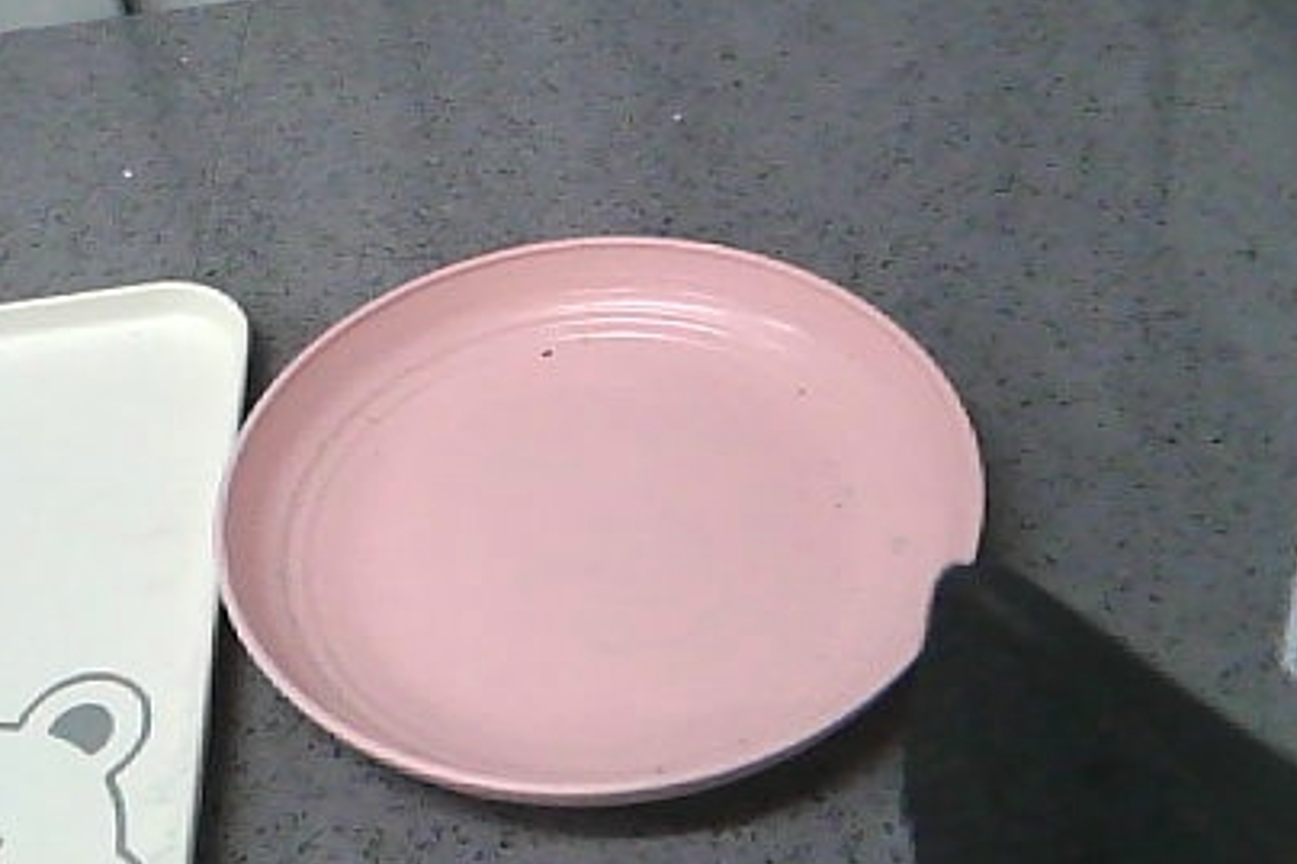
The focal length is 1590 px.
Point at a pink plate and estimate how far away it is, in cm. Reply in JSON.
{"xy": [598, 518], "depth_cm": 43.5}
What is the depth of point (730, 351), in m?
0.475
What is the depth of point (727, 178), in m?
0.567
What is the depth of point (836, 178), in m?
0.557
